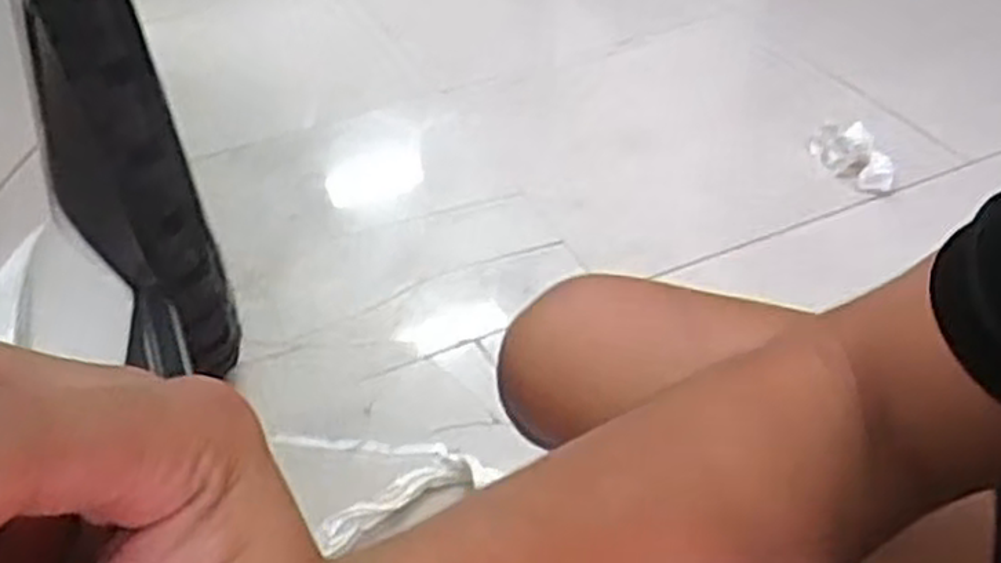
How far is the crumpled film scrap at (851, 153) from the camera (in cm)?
142.1
